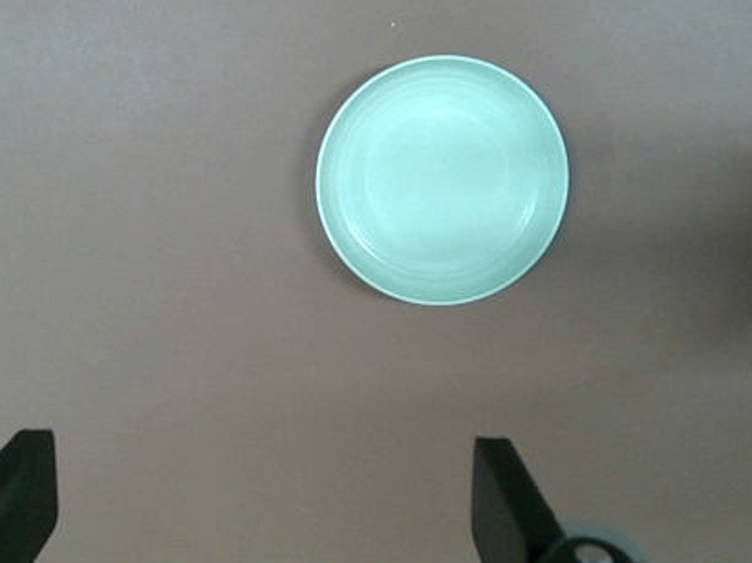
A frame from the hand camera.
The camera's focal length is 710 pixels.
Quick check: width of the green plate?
0.184 meters

